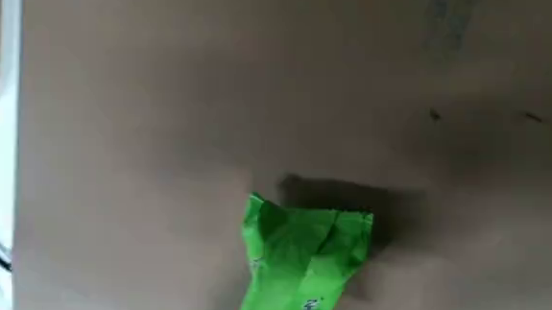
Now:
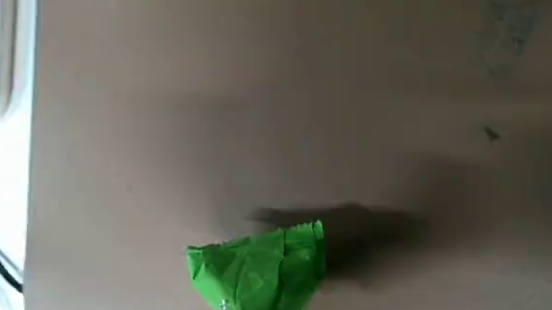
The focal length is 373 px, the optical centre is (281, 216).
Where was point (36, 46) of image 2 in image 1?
[20, 33]
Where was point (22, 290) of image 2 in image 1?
[10, 268]
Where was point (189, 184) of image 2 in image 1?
[170, 163]
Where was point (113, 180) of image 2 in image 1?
[98, 161]
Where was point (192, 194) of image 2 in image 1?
[173, 172]
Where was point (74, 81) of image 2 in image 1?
[59, 66]
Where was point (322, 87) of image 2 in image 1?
[290, 73]
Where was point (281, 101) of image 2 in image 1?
[254, 85]
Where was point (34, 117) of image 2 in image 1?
[19, 101]
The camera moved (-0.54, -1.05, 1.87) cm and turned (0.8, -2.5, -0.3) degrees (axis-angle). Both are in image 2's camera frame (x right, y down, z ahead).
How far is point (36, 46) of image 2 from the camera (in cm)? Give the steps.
Match in image 1: (20, 33)
Lens distortion: small
With the camera's turn undone = (20, 33) rotated by (-0.8, 2.5, 0.3) degrees = (46, 43)
Disparity in x = 46 - 36 = 10 px
Pixels from centre = 46 - 281 = -235 px
Depth = (focal length * move right - pixels from centre * move ahead) / disparity = (373 * (-0.54) - (-235) * 1.87) / 10 = (-201.42 - (-439.45)) / 10 = 238.03 / 10 = 23.8 cm
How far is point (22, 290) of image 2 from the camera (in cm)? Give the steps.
Match in image 1: (10, 268)
Lens distortion: small
With the camera's turn undone = (10, 268) rotated by (-0.8, 2.5, 0.3) degrees = (33, 270)
Disparity in y = 270 - 290 = -20 px
Pixels from centre = 270 - 216 = 54 px
Depth = (focal length * move down - pixels from centre * move ahead) / disparity = (373 * (-1.05) - 54 * 1.87) / (-20) = (-391.65 - 100.98) / (-20) = -492.63 / (-20) = 24.6 cm
